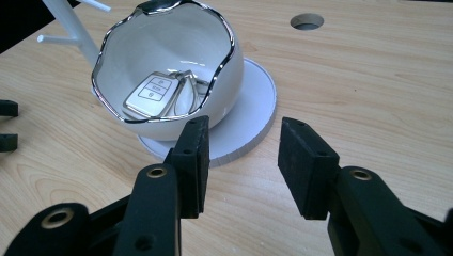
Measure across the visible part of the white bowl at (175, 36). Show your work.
Real size ≈ 13.2 cm
Edges: (126, 18), (217, 123)
Size in the image = sqrt((217 - 126)^2 + (123 - 18)^2) = 139 px
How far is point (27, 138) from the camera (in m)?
0.30
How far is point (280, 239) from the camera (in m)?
0.18
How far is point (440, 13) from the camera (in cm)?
31.5
